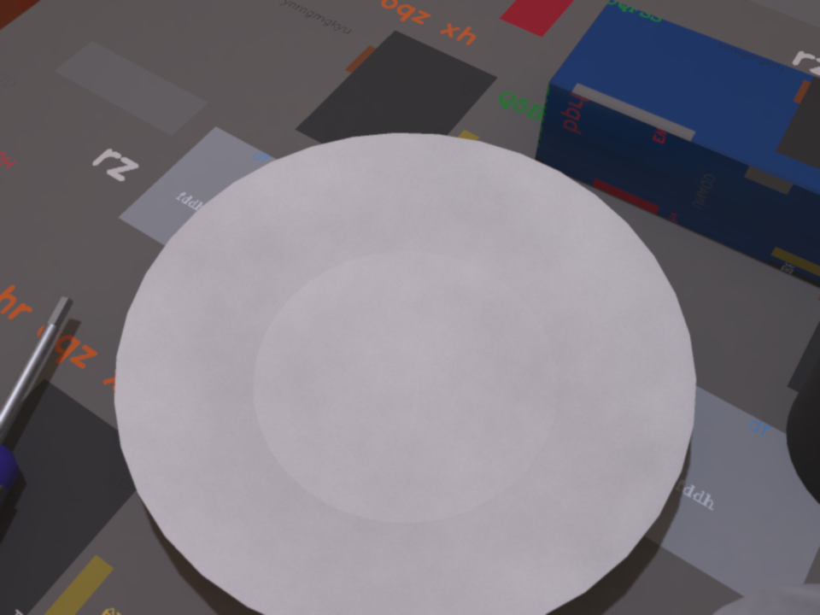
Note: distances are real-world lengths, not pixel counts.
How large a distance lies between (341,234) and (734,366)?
12.8 centimetres

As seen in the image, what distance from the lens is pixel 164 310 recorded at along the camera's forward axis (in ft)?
0.83

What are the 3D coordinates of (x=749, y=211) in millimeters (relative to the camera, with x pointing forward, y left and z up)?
(272, -105, 30)

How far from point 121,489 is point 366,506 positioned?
69 millimetres

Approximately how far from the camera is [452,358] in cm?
26.2

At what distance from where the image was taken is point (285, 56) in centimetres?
33.6

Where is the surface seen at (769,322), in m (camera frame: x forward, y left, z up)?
(0.273, -0.112, -0.005)

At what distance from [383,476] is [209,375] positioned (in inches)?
2.28

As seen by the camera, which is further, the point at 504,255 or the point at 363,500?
the point at 504,255

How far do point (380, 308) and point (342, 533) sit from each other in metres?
0.07

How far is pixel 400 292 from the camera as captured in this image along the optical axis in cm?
27.4

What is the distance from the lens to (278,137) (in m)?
0.31

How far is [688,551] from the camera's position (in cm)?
23.5

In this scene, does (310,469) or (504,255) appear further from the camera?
(504,255)

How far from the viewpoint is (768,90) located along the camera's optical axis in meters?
0.27

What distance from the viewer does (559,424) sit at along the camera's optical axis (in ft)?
0.82

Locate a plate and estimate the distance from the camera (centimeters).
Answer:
(405,383), 25.7 centimeters

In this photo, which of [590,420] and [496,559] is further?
[590,420]
